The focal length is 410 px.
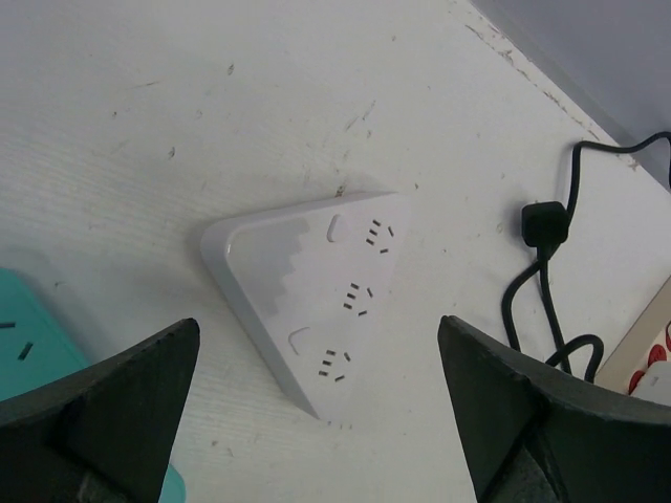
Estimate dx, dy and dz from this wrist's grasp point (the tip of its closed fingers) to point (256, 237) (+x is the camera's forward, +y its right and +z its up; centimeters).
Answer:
(5.4, -3.4, 3.3)

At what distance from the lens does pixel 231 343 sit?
0.804 ft

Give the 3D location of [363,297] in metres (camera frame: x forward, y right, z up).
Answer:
(0.253, 0.013, -0.026)

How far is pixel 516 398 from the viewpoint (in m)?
0.087

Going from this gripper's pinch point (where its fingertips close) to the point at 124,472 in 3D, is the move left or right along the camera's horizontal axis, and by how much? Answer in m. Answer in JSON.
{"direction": "left", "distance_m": 0.043}

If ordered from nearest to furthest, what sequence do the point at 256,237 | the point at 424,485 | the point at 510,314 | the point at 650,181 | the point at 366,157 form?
the point at 256,237 < the point at 366,157 < the point at 424,485 < the point at 510,314 < the point at 650,181

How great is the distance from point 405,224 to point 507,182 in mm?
145

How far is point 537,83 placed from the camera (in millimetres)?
377

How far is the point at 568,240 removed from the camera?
407 mm

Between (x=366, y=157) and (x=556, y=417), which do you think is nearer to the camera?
(x=556, y=417)

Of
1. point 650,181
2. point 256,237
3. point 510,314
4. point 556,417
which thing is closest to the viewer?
point 556,417

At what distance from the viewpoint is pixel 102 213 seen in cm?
21.1

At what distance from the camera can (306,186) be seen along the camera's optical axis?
26.7 cm

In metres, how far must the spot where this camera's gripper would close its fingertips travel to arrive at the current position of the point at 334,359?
0.102

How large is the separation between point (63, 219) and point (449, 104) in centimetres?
27.6

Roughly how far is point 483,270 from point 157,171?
0.860ft

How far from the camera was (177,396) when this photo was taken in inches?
4.97

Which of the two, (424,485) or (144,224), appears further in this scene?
(424,485)

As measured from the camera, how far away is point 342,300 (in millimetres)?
243

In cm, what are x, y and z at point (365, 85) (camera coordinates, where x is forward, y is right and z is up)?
(28.7, 1.6, 11.9)

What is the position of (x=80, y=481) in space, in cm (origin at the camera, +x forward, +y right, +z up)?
(7.8, -5.1, -4.4)

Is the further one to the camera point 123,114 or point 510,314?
point 510,314

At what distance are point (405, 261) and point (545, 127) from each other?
0.683ft

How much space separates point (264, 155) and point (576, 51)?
0.330 meters

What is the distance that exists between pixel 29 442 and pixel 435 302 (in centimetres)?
28.7

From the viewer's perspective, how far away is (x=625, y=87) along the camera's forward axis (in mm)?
410

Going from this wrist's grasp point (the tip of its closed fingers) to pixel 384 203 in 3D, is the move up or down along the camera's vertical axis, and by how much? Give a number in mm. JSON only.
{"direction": "up", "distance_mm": 57}
